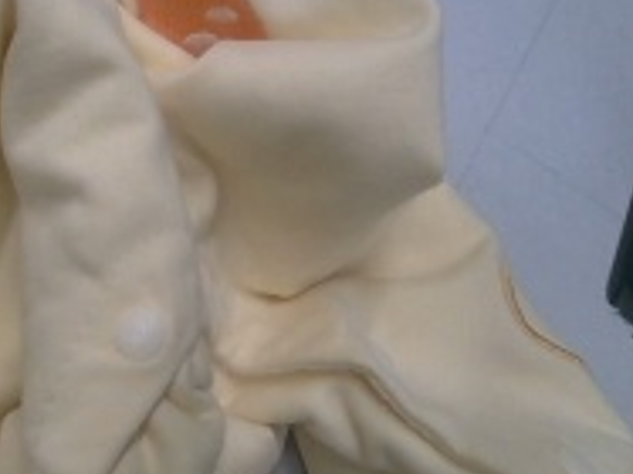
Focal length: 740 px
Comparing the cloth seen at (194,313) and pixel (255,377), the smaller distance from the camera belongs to the cloth seen at (194,313).
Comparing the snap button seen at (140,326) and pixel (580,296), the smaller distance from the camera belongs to the snap button seen at (140,326).
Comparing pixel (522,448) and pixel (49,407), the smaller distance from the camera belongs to pixel (49,407).
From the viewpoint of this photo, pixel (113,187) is 5 inches away.
